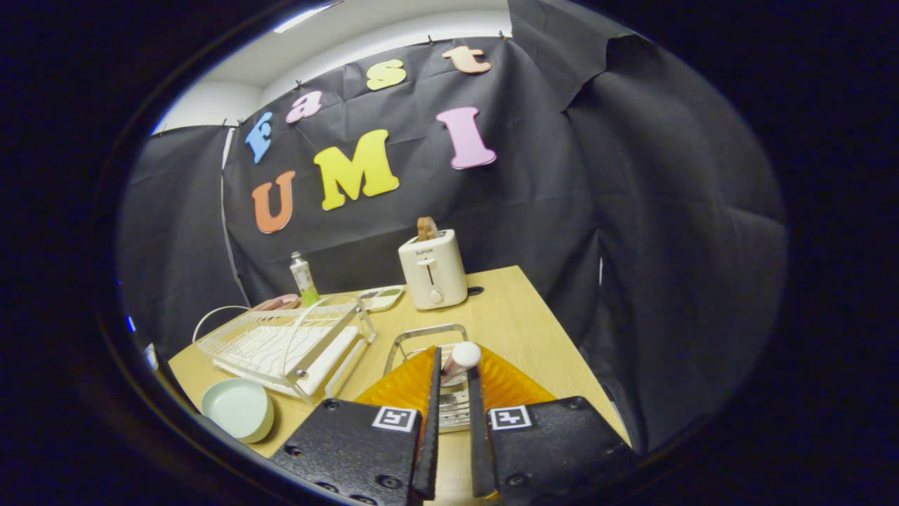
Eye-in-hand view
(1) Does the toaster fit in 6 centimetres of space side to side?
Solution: No.
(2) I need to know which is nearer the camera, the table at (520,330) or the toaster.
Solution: The table.
